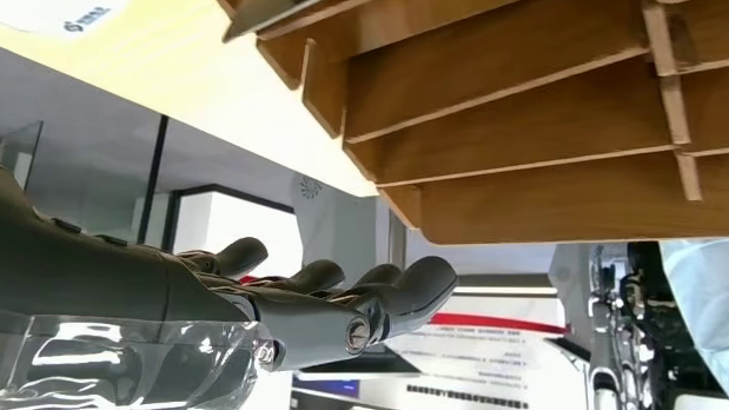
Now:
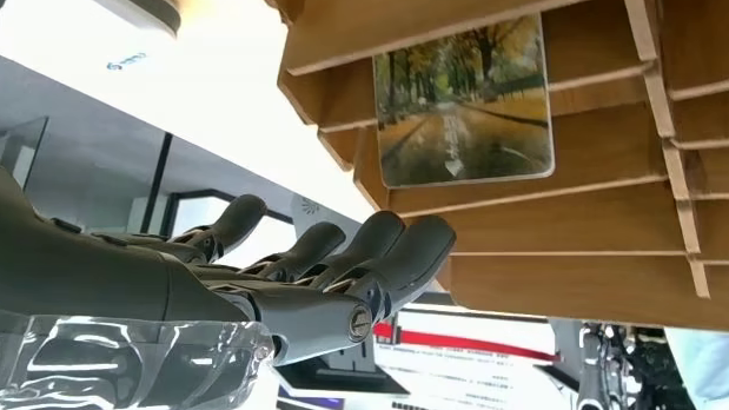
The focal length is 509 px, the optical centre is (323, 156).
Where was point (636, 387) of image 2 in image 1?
[649, 354]
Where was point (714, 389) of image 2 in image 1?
[722, 340]
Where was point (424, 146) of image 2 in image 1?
moved
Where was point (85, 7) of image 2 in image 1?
out of view
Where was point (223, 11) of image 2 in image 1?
out of view
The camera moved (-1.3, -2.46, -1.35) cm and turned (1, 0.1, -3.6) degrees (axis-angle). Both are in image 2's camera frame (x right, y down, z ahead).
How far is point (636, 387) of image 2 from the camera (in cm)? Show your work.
Same point in image 1: (649, 354)
Lens distortion: small
Without the rotation = (649, 354) rotated by (-1, -0.1, 3.6) degrees = (637, 384)
Disparity in y = 384 - 387 = -3 px, too small to triangulate
Estimated depth ≈ 171.9 cm
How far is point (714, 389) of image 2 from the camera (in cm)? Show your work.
Same point in image 1: (722, 340)
Lens distortion: small
Without the rotation = (722, 340) rotated by (-1, -0.1, 3.6) degrees = (711, 375)
Disparity in y = 375 - 389 = -14 px
Pixels from centre = 375 - 156 = 219 px
Depth = (focal length * move down - pixels from centre * move ahead) / disparity = (509 * (-2.46) - 219 * (-1.35)) / (-14) = (-1252.14 - (-295.65)) / (-14) = -956.49 / (-14) = 68.3 cm
